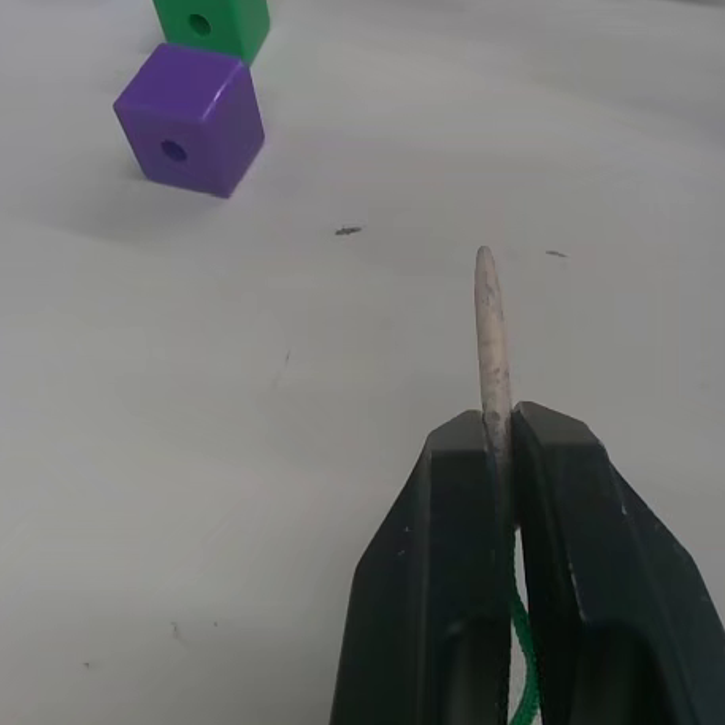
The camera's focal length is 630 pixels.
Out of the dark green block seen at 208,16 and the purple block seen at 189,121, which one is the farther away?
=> dark green block
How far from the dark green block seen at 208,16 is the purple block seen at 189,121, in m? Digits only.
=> 0.063
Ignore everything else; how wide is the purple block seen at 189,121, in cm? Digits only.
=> 4.1
